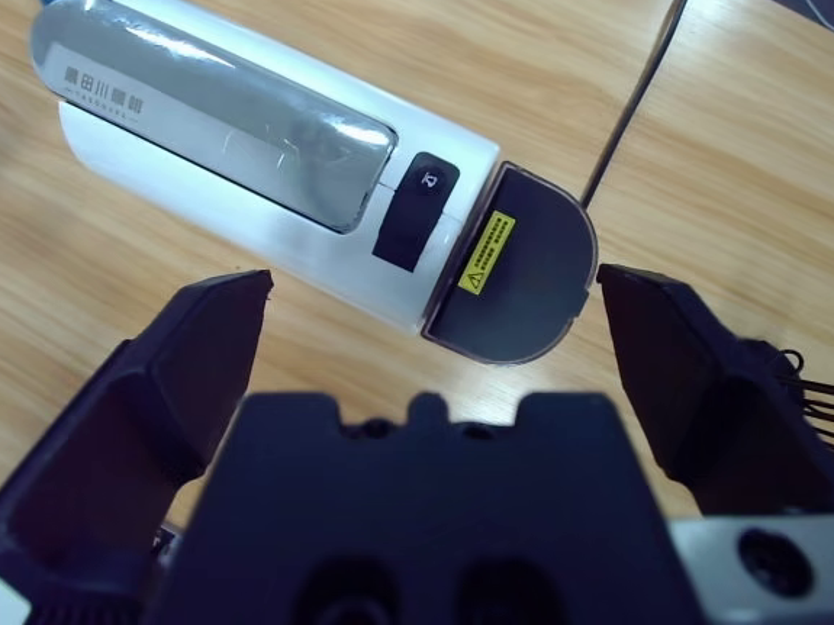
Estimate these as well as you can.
Input: What's the grasp width for the black button in centimeters?
Output: 2.0
Input: I'm curious how long the black button is. Give it in centimeters.
Output: 4.7
